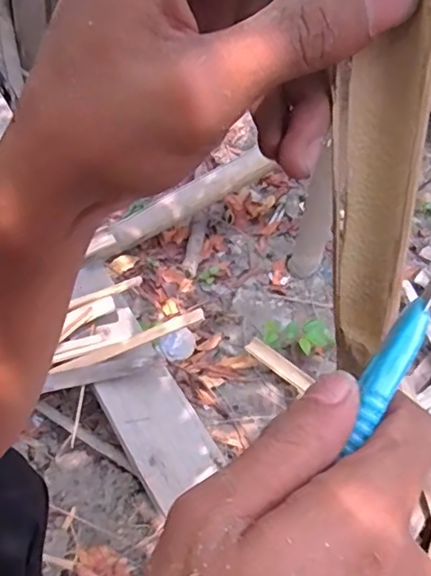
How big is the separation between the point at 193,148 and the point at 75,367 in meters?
0.74

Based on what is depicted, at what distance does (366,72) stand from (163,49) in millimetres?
61

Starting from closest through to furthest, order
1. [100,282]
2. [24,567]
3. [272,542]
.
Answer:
1. [272,542]
2. [24,567]
3. [100,282]

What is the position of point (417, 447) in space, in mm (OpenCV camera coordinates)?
(55, 44, 150)

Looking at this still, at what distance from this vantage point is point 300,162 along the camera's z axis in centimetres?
16.8

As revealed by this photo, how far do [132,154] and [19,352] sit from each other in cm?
12.2

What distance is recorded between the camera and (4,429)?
0.26 meters

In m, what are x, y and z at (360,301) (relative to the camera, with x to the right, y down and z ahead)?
(0.054, 0.006, 0.209)

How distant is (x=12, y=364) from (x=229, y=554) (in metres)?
0.15

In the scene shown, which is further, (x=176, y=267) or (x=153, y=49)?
(x=176, y=267)

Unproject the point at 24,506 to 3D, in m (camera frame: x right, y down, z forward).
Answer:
(-0.128, 0.146, 0.349)

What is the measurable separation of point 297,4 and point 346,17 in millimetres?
13

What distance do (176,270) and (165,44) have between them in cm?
109.3

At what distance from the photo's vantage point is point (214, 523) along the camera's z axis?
0.431 ft

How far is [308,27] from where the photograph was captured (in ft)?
0.46

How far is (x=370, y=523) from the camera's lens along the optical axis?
0.417ft

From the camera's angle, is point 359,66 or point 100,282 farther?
point 100,282

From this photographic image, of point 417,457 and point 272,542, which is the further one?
point 417,457

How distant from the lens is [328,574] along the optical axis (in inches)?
4.76

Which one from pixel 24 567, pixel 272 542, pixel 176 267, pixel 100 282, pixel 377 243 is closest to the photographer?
pixel 272 542

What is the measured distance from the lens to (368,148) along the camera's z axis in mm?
173

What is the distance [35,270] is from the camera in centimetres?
19.1

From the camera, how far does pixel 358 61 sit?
6.24 inches
